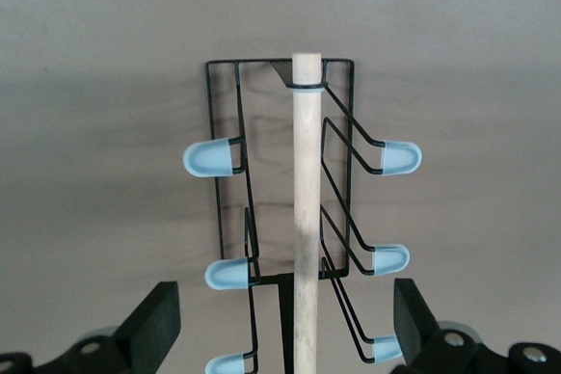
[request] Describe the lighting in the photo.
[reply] The lighting is soft and somewhat dim, with faint, diffuse shadows on the grey surface.
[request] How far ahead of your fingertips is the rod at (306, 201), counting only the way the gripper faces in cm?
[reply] The rod at (306, 201): 2.9 cm.
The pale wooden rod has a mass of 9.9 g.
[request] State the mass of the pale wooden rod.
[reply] The pale wooden rod has a mass of 9.9 g.
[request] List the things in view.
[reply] A black wire rack with blue-tipped prongs, a pale wooden rod, and two black gripper fingers against a plain grey surface.
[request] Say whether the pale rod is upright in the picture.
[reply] Yes, it is upright.
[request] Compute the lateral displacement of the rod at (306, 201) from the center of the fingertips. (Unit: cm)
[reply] For the rod at (306, 201): 0.8 cm to the right.
